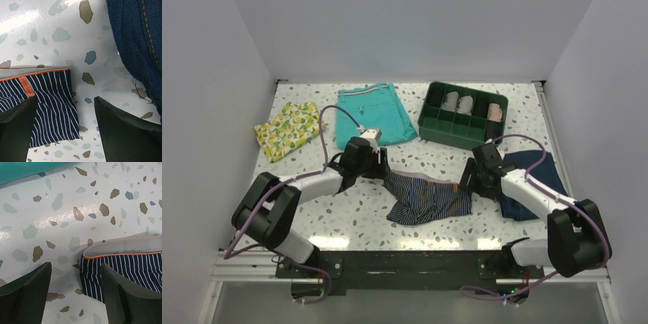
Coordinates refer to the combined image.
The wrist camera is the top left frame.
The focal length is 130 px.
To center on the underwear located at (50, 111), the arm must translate left.
